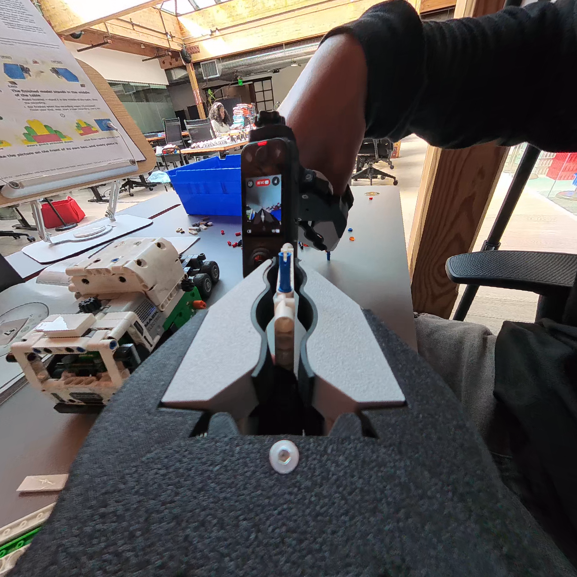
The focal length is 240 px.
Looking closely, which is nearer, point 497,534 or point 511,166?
point 497,534

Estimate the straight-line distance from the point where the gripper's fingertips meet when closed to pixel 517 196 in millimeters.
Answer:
653

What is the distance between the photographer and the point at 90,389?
169 mm

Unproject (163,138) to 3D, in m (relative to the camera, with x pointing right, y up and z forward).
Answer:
(-2.523, 3.039, 4.892)

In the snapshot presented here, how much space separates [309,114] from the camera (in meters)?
0.20

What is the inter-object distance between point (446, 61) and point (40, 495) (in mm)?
439

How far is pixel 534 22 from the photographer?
207 mm

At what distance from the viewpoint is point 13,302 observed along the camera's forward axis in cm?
31.4

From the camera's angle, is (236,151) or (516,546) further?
(236,151)

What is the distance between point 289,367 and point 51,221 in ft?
14.63

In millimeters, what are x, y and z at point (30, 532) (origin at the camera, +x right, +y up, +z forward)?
(-146, -139, 138)

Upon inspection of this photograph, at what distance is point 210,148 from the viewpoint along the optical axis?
298.3 cm

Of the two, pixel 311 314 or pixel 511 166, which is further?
pixel 511 166

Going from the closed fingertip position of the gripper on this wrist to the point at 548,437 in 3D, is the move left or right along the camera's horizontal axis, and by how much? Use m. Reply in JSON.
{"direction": "right", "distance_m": 0.233}

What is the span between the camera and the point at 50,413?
0.20 metres

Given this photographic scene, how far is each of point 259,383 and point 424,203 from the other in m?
0.91

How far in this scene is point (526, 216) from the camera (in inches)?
81.11

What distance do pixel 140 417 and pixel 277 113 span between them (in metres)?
0.20

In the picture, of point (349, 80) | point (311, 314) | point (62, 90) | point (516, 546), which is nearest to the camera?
point (516, 546)

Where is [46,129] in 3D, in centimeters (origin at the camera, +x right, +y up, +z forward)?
(-42.0, 27.5, 42.0)

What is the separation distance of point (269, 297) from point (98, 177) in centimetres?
53.5

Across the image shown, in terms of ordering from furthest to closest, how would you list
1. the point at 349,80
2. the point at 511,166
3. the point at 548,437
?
1. the point at 511,166
2. the point at 548,437
3. the point at 349,80

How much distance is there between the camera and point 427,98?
0.720 ft

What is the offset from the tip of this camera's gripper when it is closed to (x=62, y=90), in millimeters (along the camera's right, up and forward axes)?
(-420, 353, 297)

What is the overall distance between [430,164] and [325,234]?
67.0 cm

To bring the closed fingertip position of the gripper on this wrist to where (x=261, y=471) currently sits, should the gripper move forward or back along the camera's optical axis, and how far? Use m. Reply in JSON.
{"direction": "back", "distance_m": 0.105}

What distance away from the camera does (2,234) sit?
2751 mm
